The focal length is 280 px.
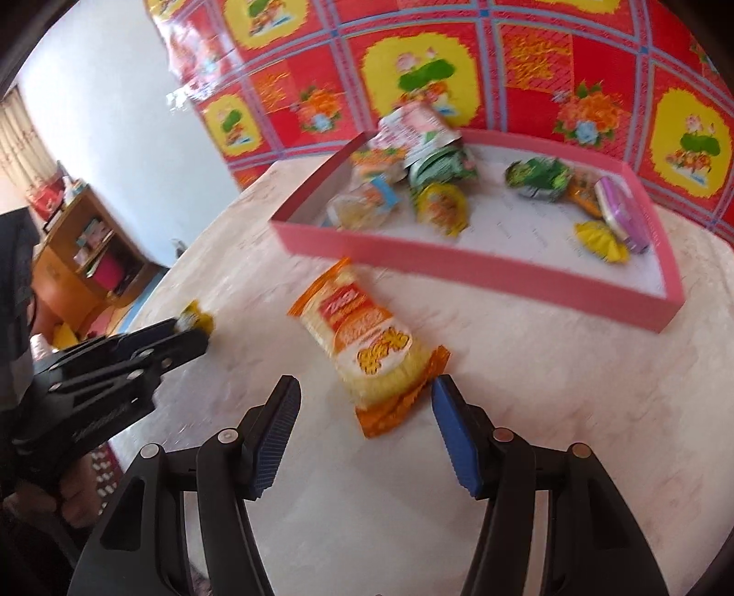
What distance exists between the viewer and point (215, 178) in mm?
464

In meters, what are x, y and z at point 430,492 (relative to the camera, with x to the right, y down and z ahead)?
(0.027, 0.080, 0.100)

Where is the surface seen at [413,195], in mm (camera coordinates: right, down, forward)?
(35, -87, 205)

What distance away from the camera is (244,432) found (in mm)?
76

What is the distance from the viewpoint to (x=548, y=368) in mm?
117

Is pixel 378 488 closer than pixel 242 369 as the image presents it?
Yes

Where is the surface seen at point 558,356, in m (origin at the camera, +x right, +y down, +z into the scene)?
(0.097, 0.025, 0.118)

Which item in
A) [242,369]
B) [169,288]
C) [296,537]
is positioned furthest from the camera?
[169,288]

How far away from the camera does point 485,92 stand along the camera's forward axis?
0.616 ft

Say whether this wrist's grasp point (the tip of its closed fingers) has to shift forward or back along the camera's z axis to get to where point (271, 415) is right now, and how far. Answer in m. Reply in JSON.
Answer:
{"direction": "back", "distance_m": 0.043}

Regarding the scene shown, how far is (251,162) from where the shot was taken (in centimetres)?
38.7

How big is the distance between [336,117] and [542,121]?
0.743 ft

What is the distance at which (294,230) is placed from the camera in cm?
18.4

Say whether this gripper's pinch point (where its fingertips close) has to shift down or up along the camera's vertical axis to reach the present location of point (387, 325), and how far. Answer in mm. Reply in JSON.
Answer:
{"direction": "up", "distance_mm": 28}

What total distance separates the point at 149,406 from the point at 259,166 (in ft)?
1.354

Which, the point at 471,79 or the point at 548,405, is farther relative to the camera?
the point at 471,79

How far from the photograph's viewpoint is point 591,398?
0.330 ft

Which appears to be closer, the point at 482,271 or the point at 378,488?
the point at 378,488

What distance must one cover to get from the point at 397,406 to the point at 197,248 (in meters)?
0.269

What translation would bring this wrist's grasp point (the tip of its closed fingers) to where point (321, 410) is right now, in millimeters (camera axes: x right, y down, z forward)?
(-25, 16, 6)

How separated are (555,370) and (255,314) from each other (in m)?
0.188

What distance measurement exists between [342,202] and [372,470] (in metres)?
0.166

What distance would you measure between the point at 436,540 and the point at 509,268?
0.131 meters

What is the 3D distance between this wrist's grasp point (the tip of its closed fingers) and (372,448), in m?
0.031

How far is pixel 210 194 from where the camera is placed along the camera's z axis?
520 millimetres

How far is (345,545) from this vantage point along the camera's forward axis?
92 millimetres

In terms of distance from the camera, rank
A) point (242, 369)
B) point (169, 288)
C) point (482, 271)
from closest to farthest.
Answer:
point (482, 271) → point (242, 369) → point (169, 288)
